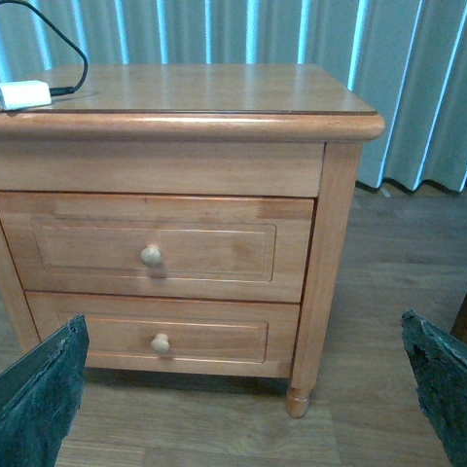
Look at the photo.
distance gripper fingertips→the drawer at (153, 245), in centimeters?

Looks like 37.7 centimeters.

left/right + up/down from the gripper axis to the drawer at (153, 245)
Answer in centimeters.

It's 7.5 centimeters left and 17.3 centimeters down in the gripper's frame.

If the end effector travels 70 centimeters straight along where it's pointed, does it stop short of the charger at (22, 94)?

no

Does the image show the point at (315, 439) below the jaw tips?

Yes.

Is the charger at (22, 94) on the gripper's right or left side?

Easy: left.

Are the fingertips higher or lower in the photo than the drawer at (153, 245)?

In the photo, the fingertips appear lower than the drawer at (153, 245).

